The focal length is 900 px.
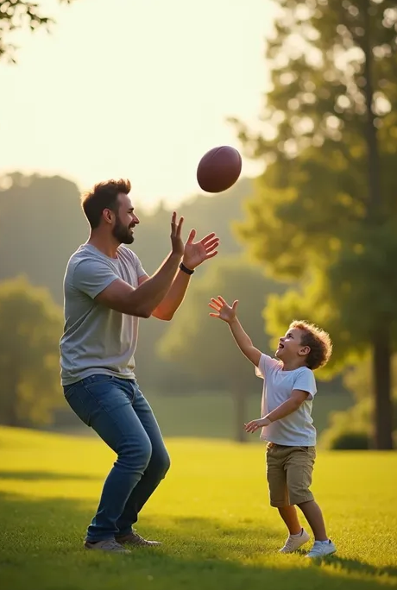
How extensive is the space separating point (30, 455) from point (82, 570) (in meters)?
18.5

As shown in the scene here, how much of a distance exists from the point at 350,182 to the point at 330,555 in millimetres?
19931

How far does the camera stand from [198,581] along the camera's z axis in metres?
4.64

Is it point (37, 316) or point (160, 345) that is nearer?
point (37, 316)

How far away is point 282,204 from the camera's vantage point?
2475cm

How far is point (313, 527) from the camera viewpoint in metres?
5.95

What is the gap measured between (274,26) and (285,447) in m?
21.9

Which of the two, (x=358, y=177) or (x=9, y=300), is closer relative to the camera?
(x=358, y=177)

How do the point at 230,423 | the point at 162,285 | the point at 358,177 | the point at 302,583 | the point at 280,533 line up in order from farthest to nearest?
1. the point at 230,423
2. the point at 358,177
3. the point at 280,533
4. the point at 162,285
5. the point at 302,583

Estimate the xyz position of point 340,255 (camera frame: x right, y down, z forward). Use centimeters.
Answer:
(374, -103, 2375)

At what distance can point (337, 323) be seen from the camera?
2434cm

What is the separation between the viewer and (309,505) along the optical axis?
598 centimetres

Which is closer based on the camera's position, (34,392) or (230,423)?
(34,392)

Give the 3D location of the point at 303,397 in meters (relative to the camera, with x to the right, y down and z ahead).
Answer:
(0.71, 0.70, 6.14)

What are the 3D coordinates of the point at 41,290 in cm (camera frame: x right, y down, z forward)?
(-915, -28, 5266)

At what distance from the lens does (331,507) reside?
408 inches

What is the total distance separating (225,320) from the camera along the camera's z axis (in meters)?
6.81

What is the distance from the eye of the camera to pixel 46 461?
20.8 m

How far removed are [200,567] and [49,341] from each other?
145 ft

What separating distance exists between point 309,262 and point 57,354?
86.7 ft

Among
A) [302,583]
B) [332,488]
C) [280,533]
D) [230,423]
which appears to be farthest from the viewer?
[230,423]

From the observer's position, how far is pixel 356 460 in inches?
801

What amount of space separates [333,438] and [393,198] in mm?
8753
